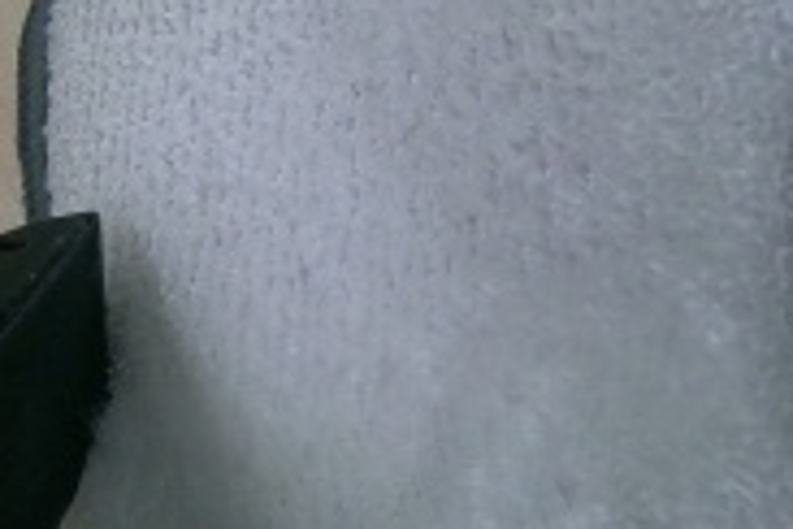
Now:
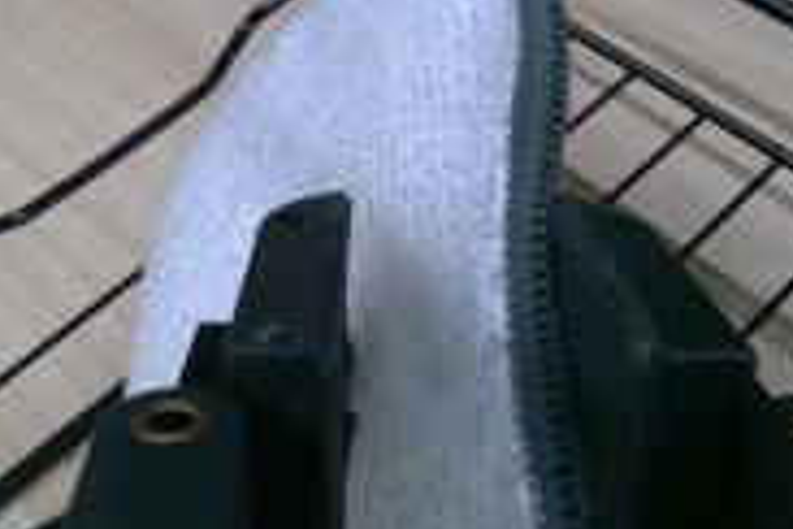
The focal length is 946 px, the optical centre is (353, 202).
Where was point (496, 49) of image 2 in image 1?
moved
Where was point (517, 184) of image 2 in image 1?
moved
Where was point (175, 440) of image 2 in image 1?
on the gripper
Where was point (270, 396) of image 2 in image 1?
on the gripper
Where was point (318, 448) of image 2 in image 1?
on the gripper
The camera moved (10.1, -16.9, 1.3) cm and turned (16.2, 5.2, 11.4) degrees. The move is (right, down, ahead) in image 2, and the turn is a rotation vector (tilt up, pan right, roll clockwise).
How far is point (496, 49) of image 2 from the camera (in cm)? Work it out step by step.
Match in image 1: it moved, so can't triangulate
Depth ≈ 11.6 cm
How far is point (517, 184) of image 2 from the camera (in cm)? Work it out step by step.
Match in image 1: it moved, so can't triangulate
Depth ≈ 9.9 cm
